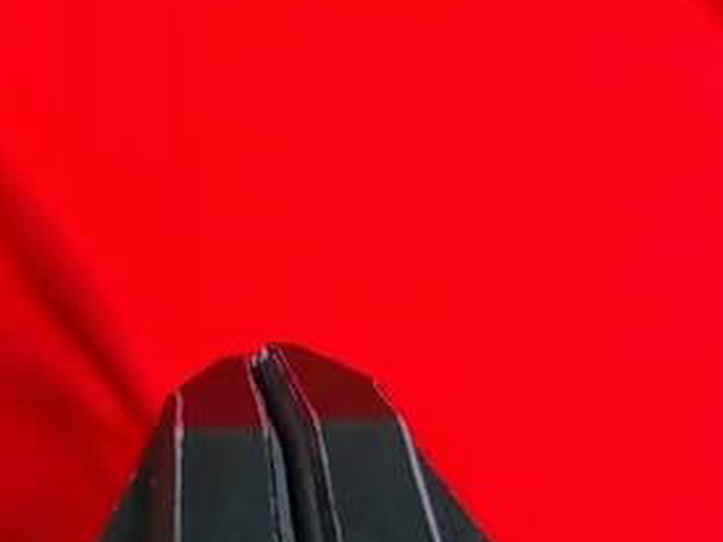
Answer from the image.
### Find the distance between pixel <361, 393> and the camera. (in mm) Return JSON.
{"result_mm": 80}

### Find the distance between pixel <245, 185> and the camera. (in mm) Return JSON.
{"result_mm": 163}

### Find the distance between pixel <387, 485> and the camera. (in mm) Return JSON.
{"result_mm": 69}

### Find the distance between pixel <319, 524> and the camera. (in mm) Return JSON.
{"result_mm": 66}

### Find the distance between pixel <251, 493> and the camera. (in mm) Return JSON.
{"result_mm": 68}

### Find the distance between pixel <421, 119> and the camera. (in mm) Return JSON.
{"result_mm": 191}

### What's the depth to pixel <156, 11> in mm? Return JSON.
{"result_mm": 184}

